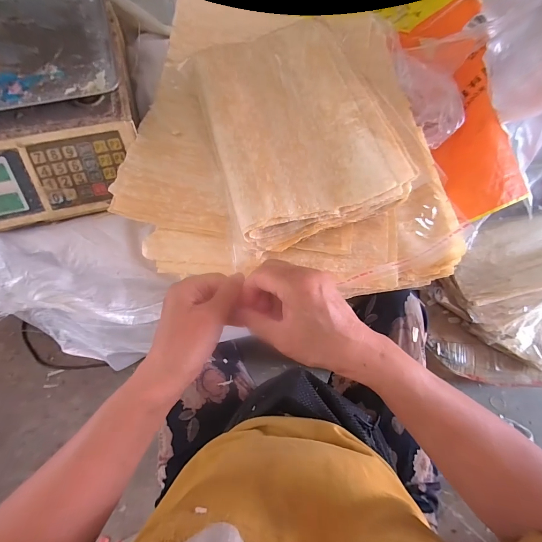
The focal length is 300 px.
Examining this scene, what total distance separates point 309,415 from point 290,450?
0.300 ft

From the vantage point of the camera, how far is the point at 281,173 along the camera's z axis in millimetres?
322

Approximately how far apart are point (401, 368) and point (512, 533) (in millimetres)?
139

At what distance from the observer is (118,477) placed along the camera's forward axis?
23.8cm

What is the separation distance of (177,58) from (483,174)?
440 mm

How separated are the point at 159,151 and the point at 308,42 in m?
0.232

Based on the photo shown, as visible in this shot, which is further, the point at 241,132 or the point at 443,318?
the point at 443,318

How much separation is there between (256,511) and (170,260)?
9.92 inches

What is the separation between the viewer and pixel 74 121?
1.188ft

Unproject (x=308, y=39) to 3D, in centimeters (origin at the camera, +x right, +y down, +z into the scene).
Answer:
(4.8, -29.2, 37.6)

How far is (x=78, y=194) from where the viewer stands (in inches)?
14.87

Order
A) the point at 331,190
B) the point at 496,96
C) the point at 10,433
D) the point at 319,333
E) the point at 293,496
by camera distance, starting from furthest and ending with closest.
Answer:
the point at 10,433 > the point at 496,96 > the point at 331,190 > the point at 293,496 > the point at 319,333

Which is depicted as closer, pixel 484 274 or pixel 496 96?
pixel 496 96

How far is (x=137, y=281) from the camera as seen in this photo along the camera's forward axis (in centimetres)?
37.9

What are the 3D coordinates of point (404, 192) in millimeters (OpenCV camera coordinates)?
(139, -82, 310)

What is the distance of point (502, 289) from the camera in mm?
708

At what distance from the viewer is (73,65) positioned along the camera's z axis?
14.26 inches

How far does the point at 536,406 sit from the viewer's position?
852mm

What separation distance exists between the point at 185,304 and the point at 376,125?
0.900 ft

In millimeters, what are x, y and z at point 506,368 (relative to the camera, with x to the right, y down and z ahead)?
(616, 254, 780)

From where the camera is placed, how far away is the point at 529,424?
0.840m

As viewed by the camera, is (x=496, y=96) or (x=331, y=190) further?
(x=496, y=96)

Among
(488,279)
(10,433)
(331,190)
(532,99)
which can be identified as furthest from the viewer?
(10,433)
